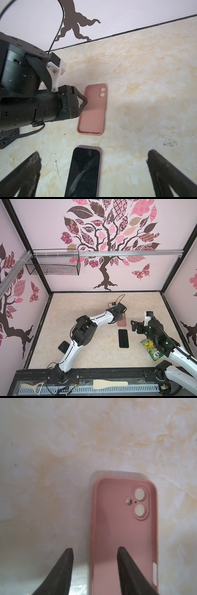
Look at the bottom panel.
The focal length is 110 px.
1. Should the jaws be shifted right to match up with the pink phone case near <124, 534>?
Yes
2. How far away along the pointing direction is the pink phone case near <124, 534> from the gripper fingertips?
Roughly 2.9 cm.
